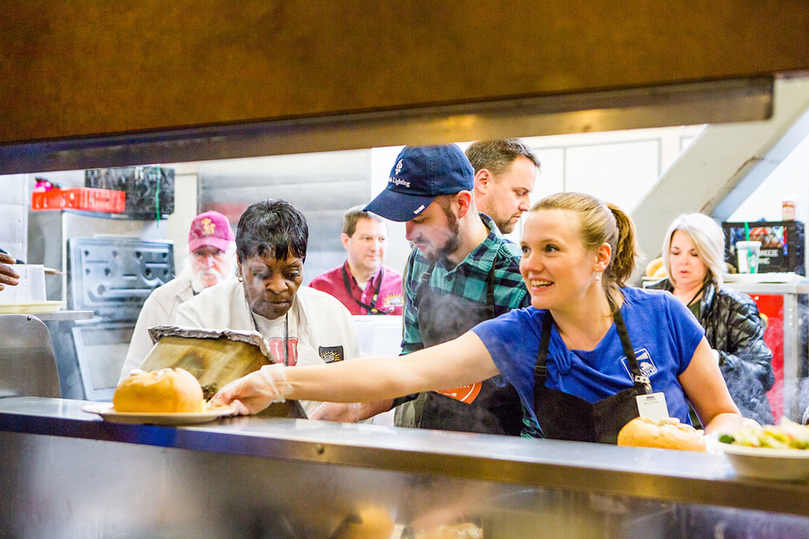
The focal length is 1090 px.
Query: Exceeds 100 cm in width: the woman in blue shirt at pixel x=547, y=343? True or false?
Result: False.
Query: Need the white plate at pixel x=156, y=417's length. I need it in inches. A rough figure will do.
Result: 10
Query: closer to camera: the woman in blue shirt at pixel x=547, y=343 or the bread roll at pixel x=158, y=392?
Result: bread roll
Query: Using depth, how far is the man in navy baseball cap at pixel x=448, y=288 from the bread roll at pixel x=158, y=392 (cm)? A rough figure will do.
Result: 78
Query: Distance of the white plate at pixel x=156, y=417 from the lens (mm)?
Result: 1844
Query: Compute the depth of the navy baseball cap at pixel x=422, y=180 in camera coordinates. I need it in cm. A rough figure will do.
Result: 236
